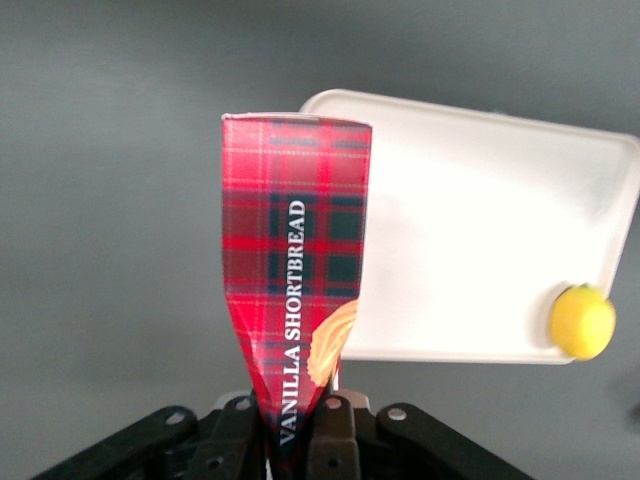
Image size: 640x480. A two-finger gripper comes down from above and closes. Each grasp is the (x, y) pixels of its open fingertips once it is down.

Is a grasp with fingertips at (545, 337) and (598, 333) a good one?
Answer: Yes

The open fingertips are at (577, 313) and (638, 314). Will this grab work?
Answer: No

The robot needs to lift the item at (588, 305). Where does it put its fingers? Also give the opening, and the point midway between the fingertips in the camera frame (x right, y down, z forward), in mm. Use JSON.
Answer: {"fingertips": [[550, 299], [612, 298]], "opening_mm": 81, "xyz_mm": [291, 60, 433]}

